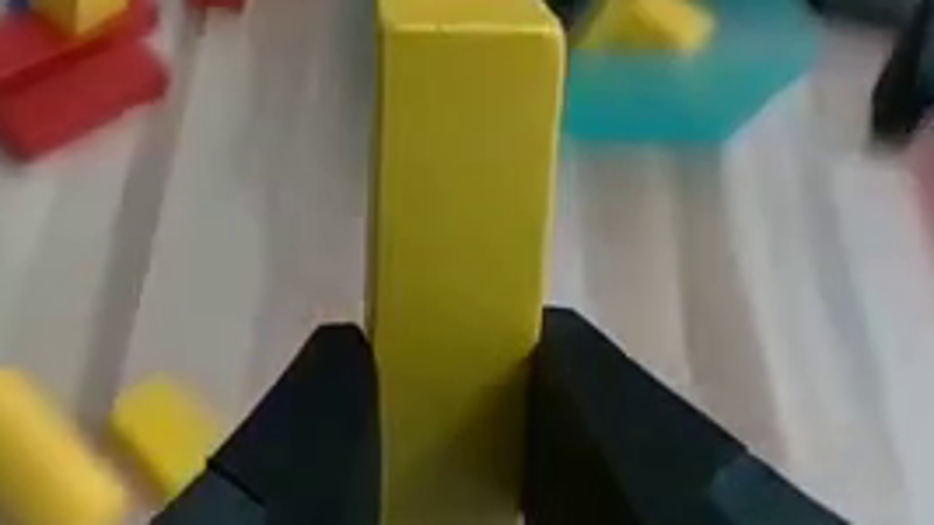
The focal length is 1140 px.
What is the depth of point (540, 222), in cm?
9.5
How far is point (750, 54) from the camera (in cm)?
49.4
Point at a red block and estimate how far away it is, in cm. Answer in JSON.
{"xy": [61, 106], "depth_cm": 46.4}
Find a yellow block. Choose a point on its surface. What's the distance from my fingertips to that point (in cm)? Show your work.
Where the fingertips would meet: pixel (418, 376), depth ≈ 10.9 cm
Yellow block: pixel (467, 22), depth ≈ 9.1 cm
Forward = object depth - fingertip depth = 9.1 - 10.9 = -1.8 cm
Right of the fingertips ≈ 0.2 cm
Down from the fingertips ≈ -3.1 cm
Total distance = √(forward² + right² + down²) = √((-1.8)² + 0.2² + (-3.1)²) = 3.6 cm
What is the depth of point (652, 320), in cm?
47.3
